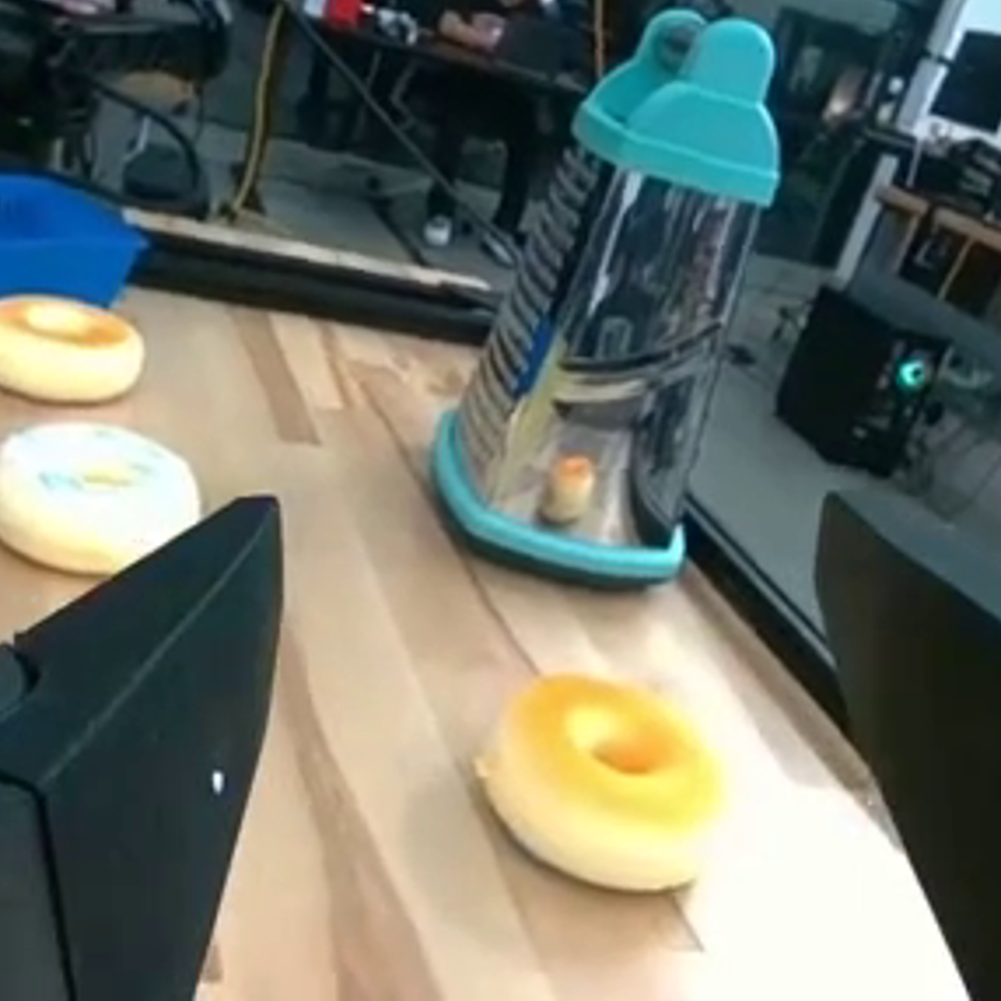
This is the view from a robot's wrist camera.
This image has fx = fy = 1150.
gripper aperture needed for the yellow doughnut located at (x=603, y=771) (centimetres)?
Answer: 7.2 cm
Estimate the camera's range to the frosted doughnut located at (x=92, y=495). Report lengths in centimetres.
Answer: 41.8 cm
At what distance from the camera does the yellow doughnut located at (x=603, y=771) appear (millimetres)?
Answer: 355 mm
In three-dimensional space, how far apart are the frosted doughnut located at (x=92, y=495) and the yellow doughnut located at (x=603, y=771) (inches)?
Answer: 8.1 in
